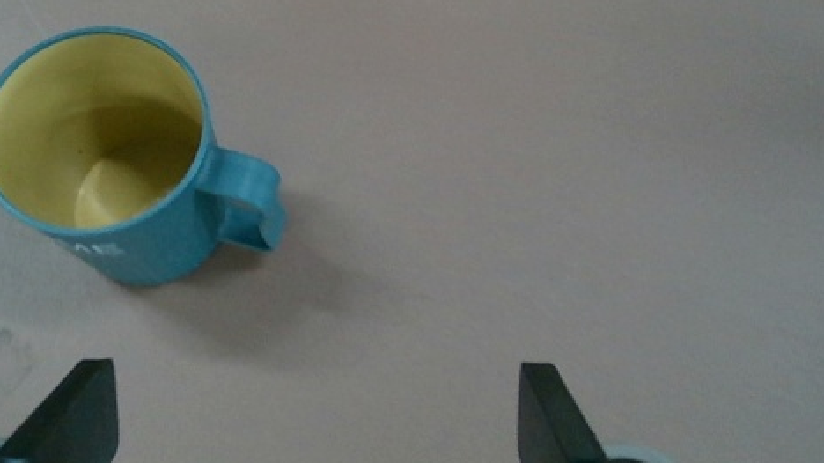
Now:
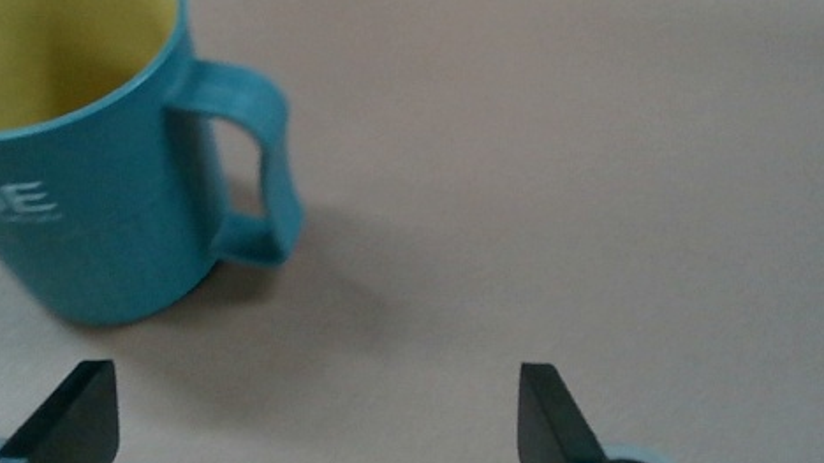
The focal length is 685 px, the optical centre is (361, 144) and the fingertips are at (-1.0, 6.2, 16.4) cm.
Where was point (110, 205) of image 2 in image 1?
[157, 244]
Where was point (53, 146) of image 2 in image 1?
[127, 232]
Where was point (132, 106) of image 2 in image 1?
[177, 202]
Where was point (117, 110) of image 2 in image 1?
[167, 208]
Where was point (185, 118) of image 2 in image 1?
[209, 194]
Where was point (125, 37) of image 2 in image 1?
[151, 86]
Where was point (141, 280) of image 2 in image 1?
[172, 267]
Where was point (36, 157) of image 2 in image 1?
[114, 236]
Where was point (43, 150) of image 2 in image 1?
[120, 234]
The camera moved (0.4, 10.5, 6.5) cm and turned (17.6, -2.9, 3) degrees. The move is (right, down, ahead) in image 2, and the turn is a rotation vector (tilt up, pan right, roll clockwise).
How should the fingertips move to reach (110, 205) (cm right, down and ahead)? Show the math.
Match in image 1: (157, 244)
Lens distortion: small
With the camera's turn undone = (157, 244) rotated by (-17.6, 2.9, -3) degrees = (188, 485)
Parallax in y = 485 - 205 = 280 px
Pixels from centre = 485 - 144 = 341 px
Depth = (focal length × move down - pixels from centre × move ahead) / parallax = (685 × 10.5 - 341 × 6.5) / 280 = (7192.5 - 2216.5) / 280 = 4976 / 280 = 17.8 cm
Right of the camera = (x - centre x) × depth / focal length = (110 - 361) × 17.8 / 685 = -6.5 cm
Down from the camera = (y - centre y) × depth / focal length = (205 - 144) × 17.8 / 685 = 1.6 cm
Offset = (right, down, depth) - fingertips = (-6.5, 1.6, 17.8) - (-1.0, 6.2, 16.4) = (-5.5, -4.6, 1.4) cm
Between the fingers? no
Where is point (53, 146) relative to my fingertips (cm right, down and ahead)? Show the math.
Match in image 1: (127, 232)
Lens distortion: small
With the camera's turn undone = (127, 232) rotated by (-17.6, 2.9, -3) degrees = (156, 471)
Parallax in y = 471 - 146 = 325 px
Pixels from centre = 471 - 144 = 327 px
Depth = (focal length × move down - pixels from centre × move ahead) / parallax = (685 × 10.5 - 327 × 6.5) / 325 = (7192.5 - 2125.5) / 325 = 5067 / 325 = 15.6 cm
Right of the camera = (x - centre x) × depth / focal length = (53 - 361) × 15.6 / 685 = -7.0 cm
Down from the camera = (y - centre y) × depth / focal length = (146 - 144) × 15.6 / 685 = 0.0 cm
Offset = (right, down, depth) - fingertips = (-7.0, 0.0, 15.6) - (-1.0, 6.2, 16.4) = (-6.0, -6.2, -0.8) cm
Between the fingers? no
